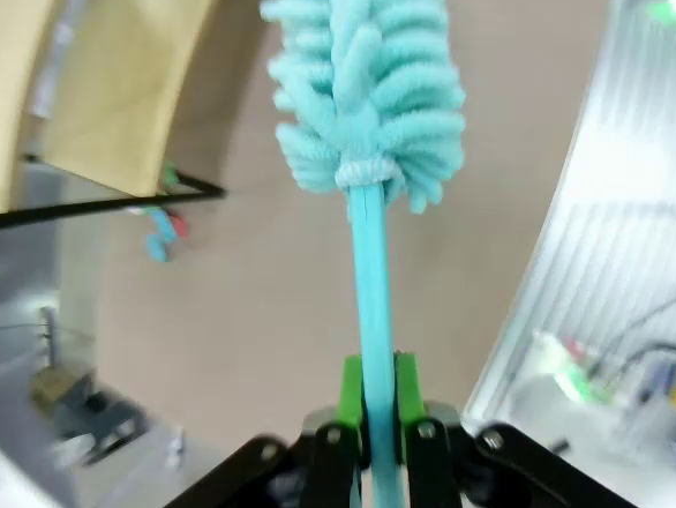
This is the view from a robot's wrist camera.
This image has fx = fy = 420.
Can you tell how far the handle near <375, 300> is from the camera?
11.6 centimeters
Can you tell how far pixel <209, 146> is from the camera?
53.4 centimeters
Can you tell how far pixel <617, 388> is from the camera?
53.1 centimeters
Can you tell how far pixel <478, 376> is from the camera?
50.8 centimeters
Can you tell how far pixel <143, 423> is from the camera?
180.3 centimeters
Can you tell how far pixel <295, 346> is from the camera?
55.4 centimeters
Checking: how far is pixel <478, 376> from the handle near <375, 300>?
45.2 centimeters
Distance between pixel <617, 388> and pixel <143, 423> please
199.2 centimeters
